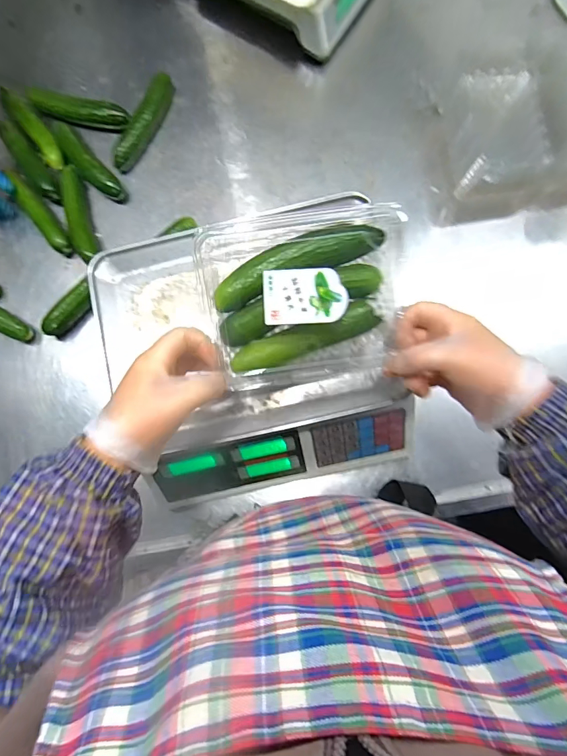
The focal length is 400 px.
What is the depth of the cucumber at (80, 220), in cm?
57.8
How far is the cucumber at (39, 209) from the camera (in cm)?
58.6
